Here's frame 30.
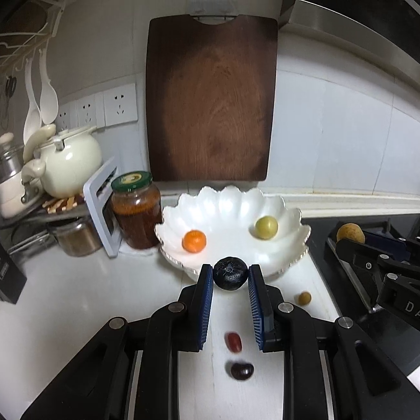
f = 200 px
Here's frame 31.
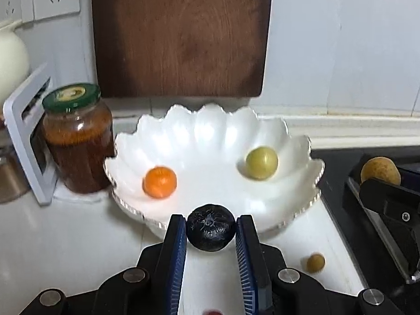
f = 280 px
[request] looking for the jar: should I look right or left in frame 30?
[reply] left
